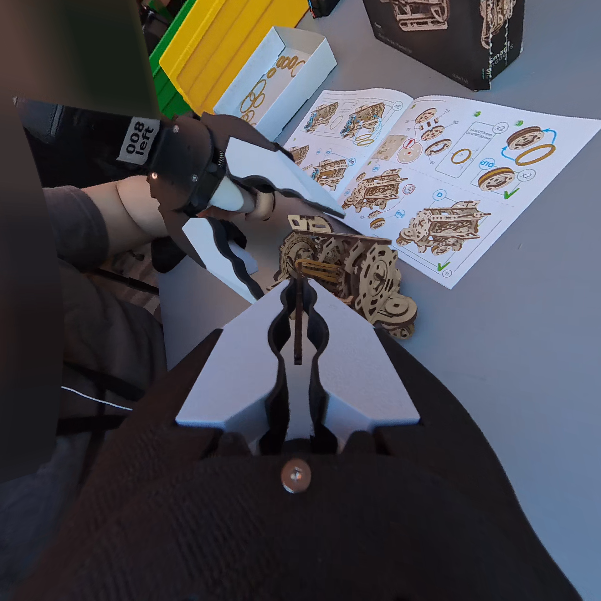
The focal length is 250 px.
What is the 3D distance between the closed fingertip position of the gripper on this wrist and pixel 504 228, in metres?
0.153

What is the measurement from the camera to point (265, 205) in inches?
9.92

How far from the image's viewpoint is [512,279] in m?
0.168

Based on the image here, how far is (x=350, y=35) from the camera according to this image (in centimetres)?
35.1

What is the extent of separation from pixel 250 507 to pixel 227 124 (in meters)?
0.223

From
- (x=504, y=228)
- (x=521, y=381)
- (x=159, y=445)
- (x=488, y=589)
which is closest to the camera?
(x=488, y=589)

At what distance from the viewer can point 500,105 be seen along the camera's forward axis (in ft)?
0.667

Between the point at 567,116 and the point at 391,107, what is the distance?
0.146 meters

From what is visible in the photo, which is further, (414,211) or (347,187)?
(347,187)

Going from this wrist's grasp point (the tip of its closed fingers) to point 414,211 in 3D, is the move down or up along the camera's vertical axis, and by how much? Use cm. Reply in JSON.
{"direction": "up", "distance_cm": 6.4}

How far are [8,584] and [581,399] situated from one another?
1.402 ft

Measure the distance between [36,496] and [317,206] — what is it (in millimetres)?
343

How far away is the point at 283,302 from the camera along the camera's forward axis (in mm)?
111

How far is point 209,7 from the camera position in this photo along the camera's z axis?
20.19 inches

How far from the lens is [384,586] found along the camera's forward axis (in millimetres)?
38

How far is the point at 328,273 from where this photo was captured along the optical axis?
172mm

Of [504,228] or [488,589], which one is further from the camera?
[504,228]

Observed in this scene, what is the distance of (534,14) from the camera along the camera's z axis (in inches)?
8.34

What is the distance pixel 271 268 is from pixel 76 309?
0.246 meters

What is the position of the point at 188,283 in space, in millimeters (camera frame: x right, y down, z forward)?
(-178, -27, 400)

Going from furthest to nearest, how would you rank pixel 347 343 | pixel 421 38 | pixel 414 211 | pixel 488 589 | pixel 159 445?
pixel 421 38 > pixel 414 211 > pixel 347 343 > pixel 159 445 > pixel 488 589

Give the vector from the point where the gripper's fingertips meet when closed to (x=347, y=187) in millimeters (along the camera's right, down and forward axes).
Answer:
(52, -107, 116)

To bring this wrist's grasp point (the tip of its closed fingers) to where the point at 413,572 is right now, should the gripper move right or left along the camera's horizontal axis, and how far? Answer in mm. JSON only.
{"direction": "right", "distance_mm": 19}

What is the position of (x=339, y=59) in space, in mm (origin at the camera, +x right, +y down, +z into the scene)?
(54, -334, 350)

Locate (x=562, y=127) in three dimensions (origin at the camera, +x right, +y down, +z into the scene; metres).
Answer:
(0.184, -0.122, 0.177)

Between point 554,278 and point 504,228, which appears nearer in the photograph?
point 554,278

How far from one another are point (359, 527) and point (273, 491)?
16mm
